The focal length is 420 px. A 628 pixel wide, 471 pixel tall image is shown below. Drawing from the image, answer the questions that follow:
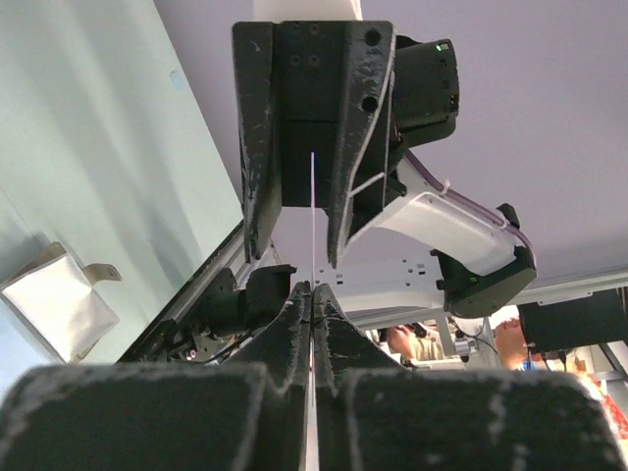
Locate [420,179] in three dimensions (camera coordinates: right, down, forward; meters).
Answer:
(0.100, -0.053, 0.393)

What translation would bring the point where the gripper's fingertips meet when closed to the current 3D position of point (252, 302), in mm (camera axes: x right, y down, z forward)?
(-82, 71, 421)

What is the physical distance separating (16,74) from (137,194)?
182 mm

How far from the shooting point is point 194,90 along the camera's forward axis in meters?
0.79

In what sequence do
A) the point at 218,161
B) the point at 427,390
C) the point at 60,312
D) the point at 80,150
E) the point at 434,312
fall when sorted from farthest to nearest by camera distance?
1. the point at 218,161
2. the point at 434,312
3. the point at 80,150
4. the point at 60,312
5. the point at 427,390

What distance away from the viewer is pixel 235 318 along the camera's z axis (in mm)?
585

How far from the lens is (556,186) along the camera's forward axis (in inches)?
29.24

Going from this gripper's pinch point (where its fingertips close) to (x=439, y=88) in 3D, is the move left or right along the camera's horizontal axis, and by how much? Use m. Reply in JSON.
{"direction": "right", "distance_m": 0.085}

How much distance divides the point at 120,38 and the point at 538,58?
25.01 inches

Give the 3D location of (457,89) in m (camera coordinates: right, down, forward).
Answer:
(0.098, -0.099, 0.285)

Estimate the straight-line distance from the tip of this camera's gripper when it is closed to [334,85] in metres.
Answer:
0.12

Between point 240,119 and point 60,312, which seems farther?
point 60,312

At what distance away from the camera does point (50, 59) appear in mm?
465

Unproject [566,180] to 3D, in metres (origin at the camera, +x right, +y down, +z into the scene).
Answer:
(0.445, -0.098, 0.735)

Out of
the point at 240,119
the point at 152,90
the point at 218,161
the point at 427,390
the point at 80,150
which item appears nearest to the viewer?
the point at 427,390

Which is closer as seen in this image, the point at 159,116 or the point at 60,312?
the point at 60,312

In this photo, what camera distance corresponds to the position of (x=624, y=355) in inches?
165.65

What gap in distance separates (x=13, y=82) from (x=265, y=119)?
358 mm

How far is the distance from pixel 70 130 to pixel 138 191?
11.1cm

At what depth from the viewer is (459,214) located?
0.42 m

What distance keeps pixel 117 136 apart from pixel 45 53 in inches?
4.55

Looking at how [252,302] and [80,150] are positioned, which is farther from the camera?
[252,302]

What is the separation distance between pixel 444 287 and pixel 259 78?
0.38 meters

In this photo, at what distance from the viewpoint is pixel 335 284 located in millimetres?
548

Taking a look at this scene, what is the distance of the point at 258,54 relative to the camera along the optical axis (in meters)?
0.21

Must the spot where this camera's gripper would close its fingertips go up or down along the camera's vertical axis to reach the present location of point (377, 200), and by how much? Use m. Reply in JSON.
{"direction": "up", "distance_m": 0.039}

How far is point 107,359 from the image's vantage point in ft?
1.46
